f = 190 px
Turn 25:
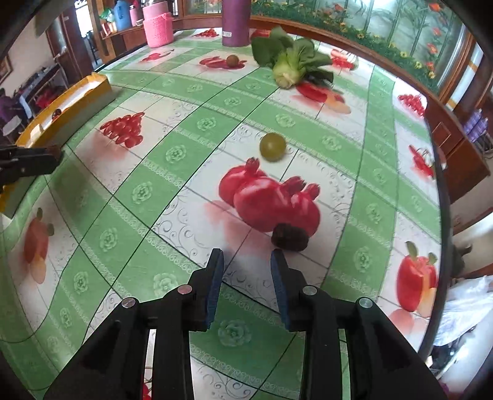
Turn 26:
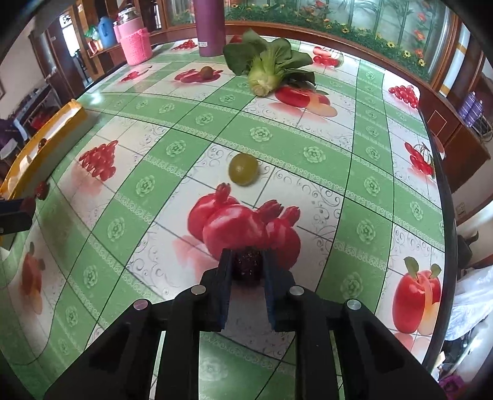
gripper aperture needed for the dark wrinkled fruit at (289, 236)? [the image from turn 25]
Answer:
0.7 inches.
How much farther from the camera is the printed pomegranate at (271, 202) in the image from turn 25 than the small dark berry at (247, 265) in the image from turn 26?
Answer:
1.4 inches.
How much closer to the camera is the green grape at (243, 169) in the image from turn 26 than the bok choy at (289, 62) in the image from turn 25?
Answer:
2.5 inches.
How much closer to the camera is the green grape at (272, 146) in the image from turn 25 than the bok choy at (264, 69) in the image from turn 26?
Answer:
1.7 inches.
